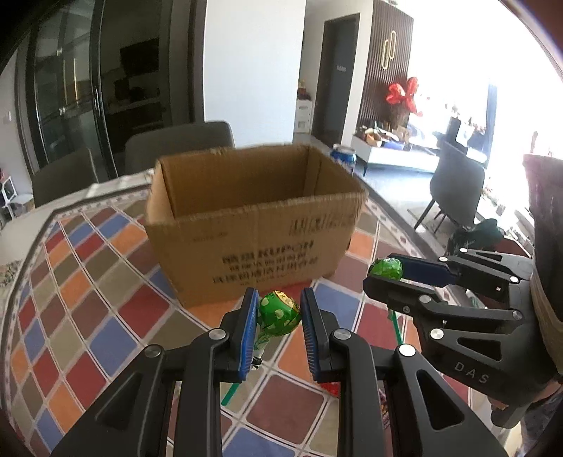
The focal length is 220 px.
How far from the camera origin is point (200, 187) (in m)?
0.301

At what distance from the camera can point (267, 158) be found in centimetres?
30.6

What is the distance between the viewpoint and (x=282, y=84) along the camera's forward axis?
111.8 cm

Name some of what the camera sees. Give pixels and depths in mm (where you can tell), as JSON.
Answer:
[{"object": "table", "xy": [81, 299]}, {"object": "spotted wrapper", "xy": [279, 314], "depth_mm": 106}]

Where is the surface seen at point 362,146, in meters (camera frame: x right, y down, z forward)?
(0.935, -1.037, 2.128)

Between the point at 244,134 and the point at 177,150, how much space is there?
0.816 metres

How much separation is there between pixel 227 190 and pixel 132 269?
20.9 centimetres

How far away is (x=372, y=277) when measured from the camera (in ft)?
0.443

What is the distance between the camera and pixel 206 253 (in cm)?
20.2

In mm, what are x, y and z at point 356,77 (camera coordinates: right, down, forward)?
(914, -1915, 1916)

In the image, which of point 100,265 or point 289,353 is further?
point 100,265

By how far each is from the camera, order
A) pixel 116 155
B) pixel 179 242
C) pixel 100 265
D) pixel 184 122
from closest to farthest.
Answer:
pixel 179 242 < pixel 100 265 < pixel 184 122 < pixel 116 155

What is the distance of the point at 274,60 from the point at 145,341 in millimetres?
1450

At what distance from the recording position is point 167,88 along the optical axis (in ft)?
3.541

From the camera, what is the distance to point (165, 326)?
0.240 metres

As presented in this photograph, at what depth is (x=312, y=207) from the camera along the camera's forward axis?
0.669 feet

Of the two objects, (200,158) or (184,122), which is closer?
(200,158)

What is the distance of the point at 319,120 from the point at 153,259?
3.570 metres
